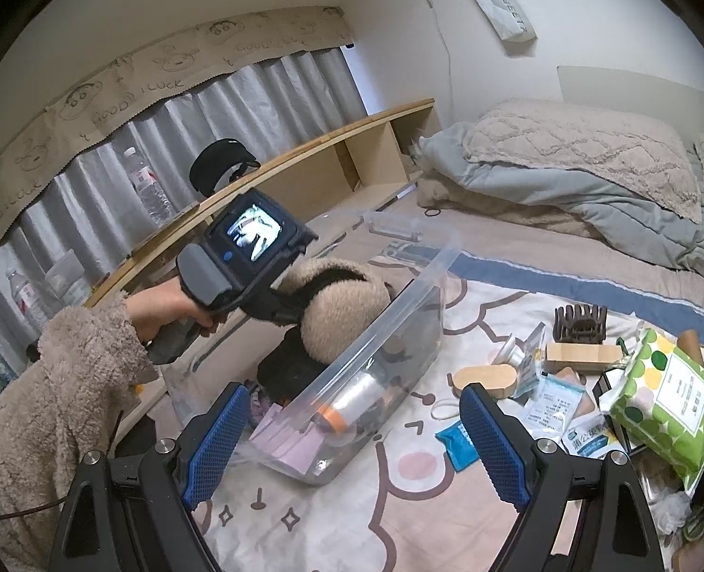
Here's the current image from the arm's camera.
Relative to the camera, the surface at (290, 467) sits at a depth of 10.7 inches.
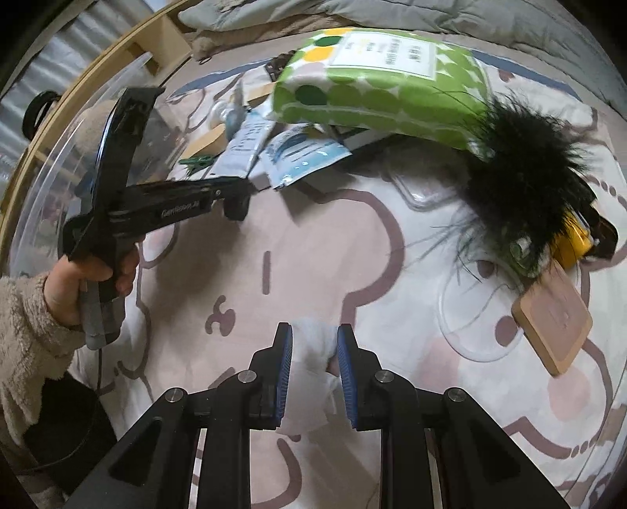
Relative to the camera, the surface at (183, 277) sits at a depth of 9.6 inches.
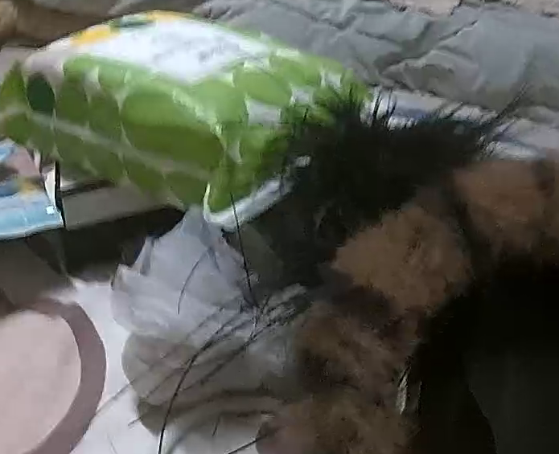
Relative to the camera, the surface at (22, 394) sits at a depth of 6.6 inches.
